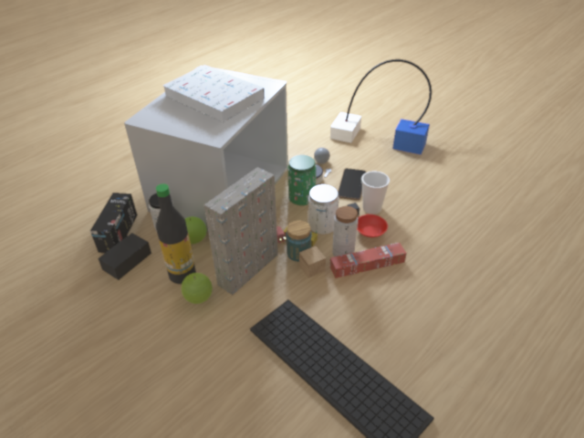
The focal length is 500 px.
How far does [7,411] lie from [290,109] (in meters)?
1.426

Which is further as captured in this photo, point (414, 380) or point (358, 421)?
point (414, 380)

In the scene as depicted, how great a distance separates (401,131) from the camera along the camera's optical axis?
1740mm

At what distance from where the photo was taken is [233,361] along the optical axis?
1156 millimetres

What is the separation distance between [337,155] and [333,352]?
32.23 inches

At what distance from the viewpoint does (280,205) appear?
1.573 metres

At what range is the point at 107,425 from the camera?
1.041 meters

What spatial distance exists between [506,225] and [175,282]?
0.964m

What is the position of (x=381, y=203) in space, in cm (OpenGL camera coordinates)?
(26.9, 4.8, -151.4)

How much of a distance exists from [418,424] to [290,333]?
340 mm

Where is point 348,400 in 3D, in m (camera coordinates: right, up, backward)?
(0.119, -0.384, -1.067)

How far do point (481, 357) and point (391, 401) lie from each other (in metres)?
0.253

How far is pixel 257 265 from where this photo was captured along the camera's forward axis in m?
1.343

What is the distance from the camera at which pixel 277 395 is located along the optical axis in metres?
1.093

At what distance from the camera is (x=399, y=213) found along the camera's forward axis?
5.042 feet

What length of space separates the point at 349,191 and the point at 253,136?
0.376 metres

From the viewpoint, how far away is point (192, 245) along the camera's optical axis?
1446 mm

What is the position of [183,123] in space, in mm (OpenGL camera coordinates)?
(-293, 259, -1340)

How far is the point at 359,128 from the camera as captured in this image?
1.881m
